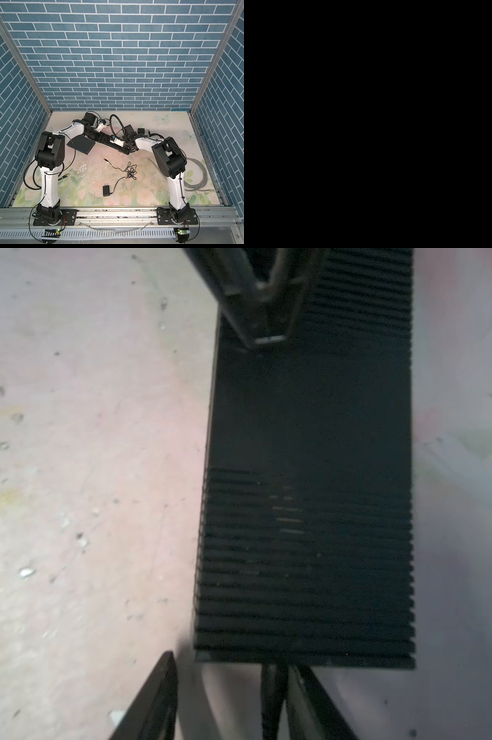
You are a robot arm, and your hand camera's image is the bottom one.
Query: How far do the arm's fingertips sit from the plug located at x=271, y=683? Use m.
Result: 0.018
